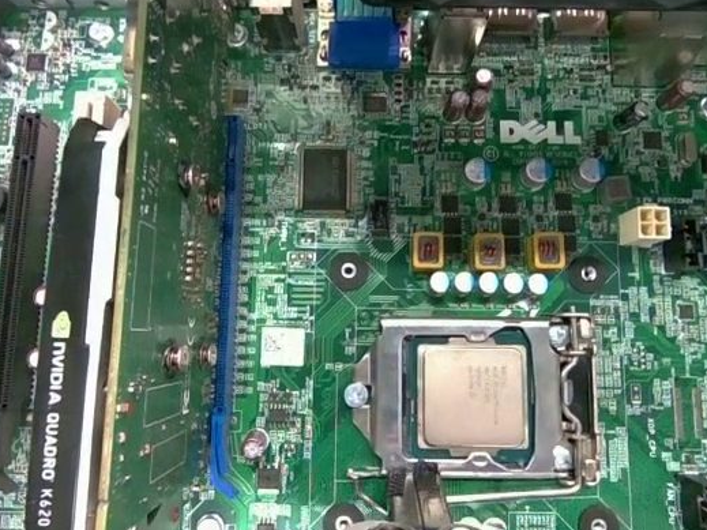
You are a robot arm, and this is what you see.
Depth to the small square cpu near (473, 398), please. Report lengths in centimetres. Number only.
15.7
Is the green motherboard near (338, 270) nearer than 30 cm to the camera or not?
Yep.
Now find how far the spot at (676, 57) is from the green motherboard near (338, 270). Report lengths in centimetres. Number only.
12.3
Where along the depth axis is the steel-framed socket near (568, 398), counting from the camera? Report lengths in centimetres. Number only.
15.9
